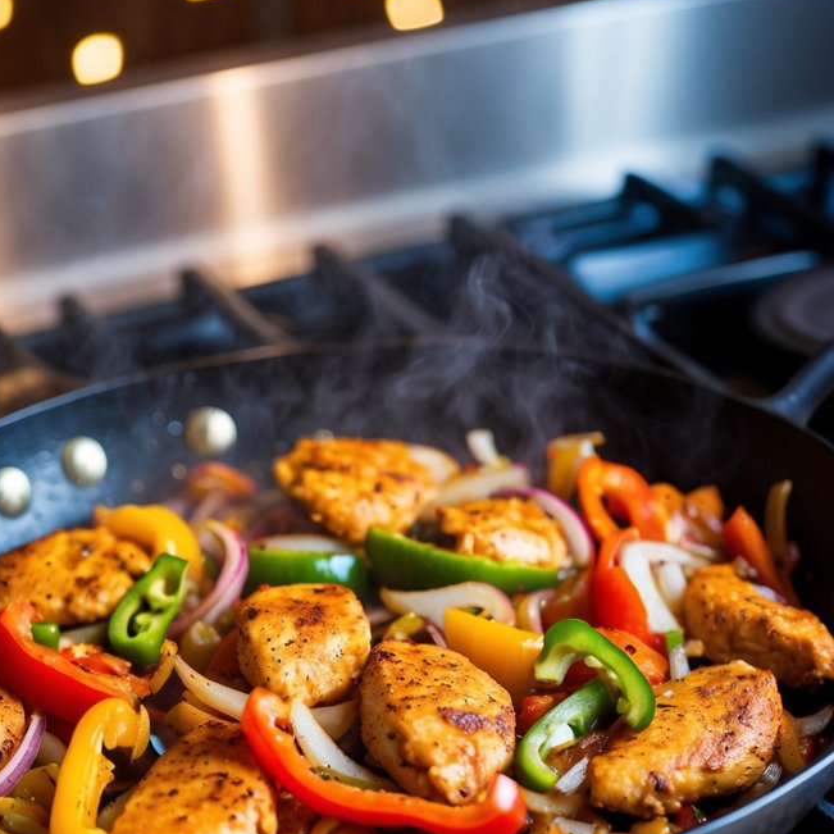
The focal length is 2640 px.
Question: Seen from the camera, which is farther off, the green bell pepper strip seen at (447, 565) or the bell pepper slice seen at (373, 801)? Format: JSON
Answer: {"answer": "green bell pepper strip"}

Question: Compute the depth of the chicken piece seen at (691, 742) in camera coordinates. [inches] Format: JSON
Answer: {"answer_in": 30.9}

Question: For pixel (542, 520) and pixel (670, 811), whose distance to the camera is larger? Format: JSON
Answer: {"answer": "pixel (542, 520)"}

Question: What's the as-the-crow-flies distance from the green bell pepper strip seen at (447, 565) to the bell pepper slice seen at (373, 801)? [inches] Format: JSON
Answer: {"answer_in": 6.2}

Question: Distance of pixel (792, 446) from the lens? [inches] Format: JSON
Answer: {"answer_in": 36.5}

Question: Find the distance between pixel (670, 811) and pixel (792, 446). [inches] Format: JSON
Answer: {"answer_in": 7.5}

Question: In this photo, does pixel (285, 297) lie less than 20 in from the point the shot was taken from? Format: JSON
Answer: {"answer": false}

